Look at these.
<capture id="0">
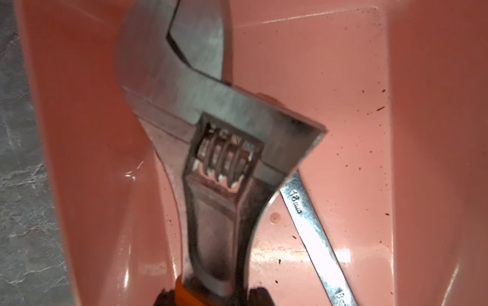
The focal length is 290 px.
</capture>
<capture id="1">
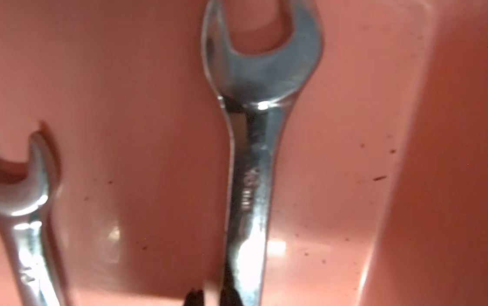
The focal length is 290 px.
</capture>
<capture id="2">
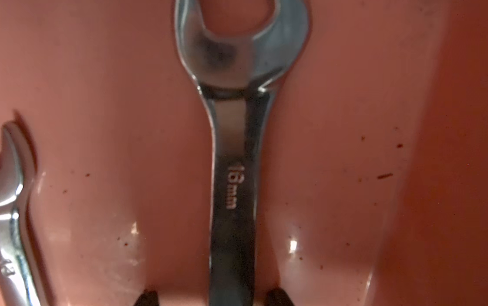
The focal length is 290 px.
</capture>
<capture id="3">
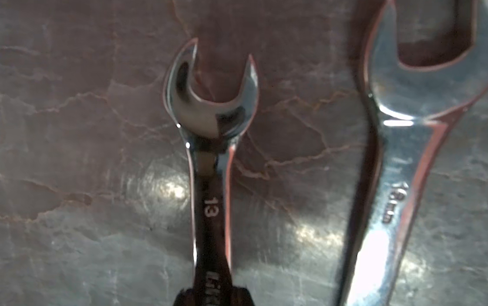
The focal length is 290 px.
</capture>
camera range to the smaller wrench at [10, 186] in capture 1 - 7.8 cm
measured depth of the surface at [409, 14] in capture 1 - 8.8 cm
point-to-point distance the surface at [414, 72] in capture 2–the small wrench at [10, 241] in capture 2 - 12.4 cm
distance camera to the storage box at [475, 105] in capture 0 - 12.1 cm
